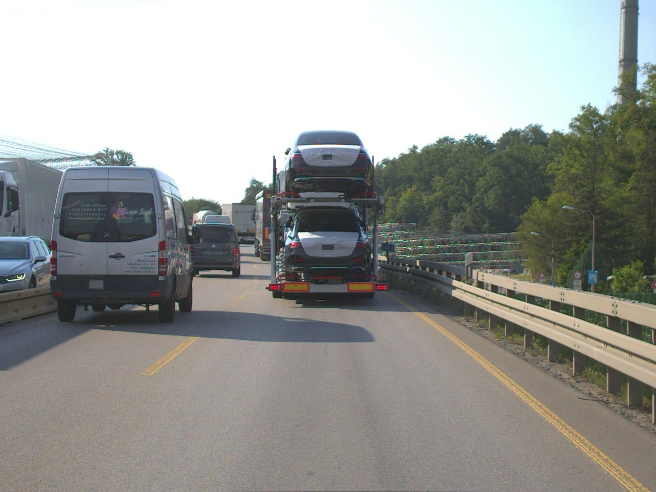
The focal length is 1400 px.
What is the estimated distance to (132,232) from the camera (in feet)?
73.9

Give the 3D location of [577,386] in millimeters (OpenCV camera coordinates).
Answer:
(2488, 1397, 14001)

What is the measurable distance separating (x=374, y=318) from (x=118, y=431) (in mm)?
14748

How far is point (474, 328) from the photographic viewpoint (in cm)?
2275

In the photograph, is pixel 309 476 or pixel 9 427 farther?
pixel 9 427

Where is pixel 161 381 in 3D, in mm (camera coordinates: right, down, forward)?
(-1672, 1354, 14145)

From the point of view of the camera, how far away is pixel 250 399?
12700 mm

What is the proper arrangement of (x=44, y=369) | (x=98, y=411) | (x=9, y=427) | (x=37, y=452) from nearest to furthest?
(x=37, y=452), (x=9, y=427), (x=98, y=411), (x=44, y=369)

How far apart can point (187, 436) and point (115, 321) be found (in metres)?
13.8

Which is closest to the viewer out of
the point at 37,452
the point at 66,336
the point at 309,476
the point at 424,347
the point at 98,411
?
the point at 309,476

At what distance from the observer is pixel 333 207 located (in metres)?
32.8

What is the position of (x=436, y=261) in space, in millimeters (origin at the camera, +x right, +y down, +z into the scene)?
(2774, 401, 36027)

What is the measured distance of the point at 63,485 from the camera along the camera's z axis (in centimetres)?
842

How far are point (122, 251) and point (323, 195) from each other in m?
14.3

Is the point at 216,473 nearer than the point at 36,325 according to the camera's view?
Yes

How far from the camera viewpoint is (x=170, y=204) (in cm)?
2261

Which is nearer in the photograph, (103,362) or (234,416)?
(234,416)

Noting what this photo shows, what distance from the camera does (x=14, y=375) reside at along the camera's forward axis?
14.8 metres

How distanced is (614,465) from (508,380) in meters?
5.27

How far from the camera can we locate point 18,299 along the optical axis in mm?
23248

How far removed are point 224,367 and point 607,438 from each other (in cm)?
629

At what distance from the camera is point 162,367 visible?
15663 millimetres

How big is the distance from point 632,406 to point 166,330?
36.8 ft
